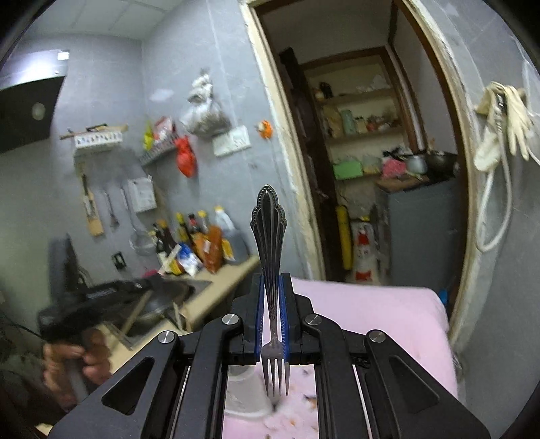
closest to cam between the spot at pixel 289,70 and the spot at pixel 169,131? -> The spot at pixel 169,131.
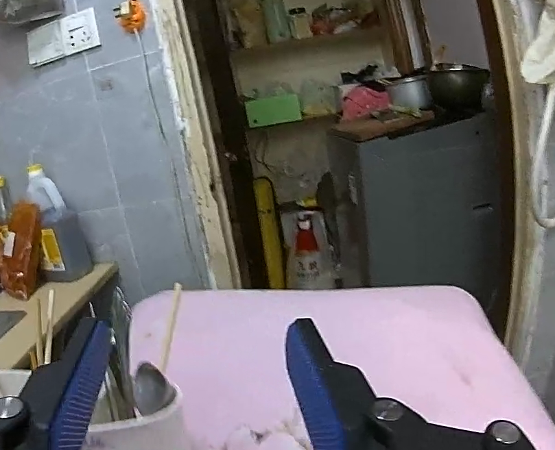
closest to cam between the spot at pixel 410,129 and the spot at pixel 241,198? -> The spot at pixel 410,129.
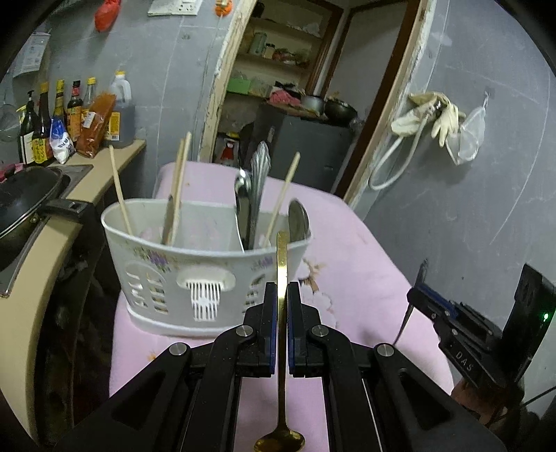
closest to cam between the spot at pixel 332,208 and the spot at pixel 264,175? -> The spot at pixel 264,175.
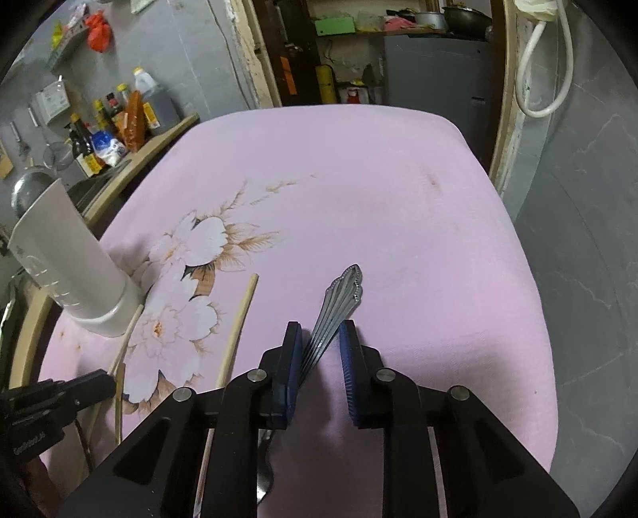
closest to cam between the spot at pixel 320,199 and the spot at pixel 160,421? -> The spot at pixel 160,421.
